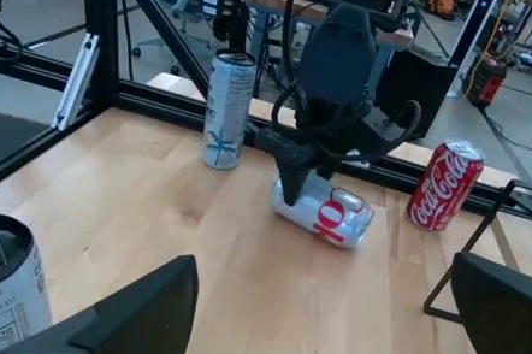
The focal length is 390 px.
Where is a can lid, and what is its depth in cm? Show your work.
Position in the image: (465, 148)
Edges: (447, 140), (485, 158)
Size in the image = √((485 - 447)² + (158 - 140)²) = 42 px
Physical size ≈ 5.2 cm
Depth = focal length × physical size / size in the image = 390 × 5.2 / 42 = 48.3 cm
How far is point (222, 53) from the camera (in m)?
0.48
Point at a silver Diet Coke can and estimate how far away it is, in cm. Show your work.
Position in the image: (330, 212)
Edges: (308, 229), (331, 186)
Size in the image = √((331 - 308)² + (229 - 186)²) = 49 px
Physical size ≈ 6.0 cm
Depth = focal length × physical size / size in the image = 390 × 6.0 / 49 = 47.8 cm
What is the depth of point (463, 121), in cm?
346.2
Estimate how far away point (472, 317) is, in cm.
9.5
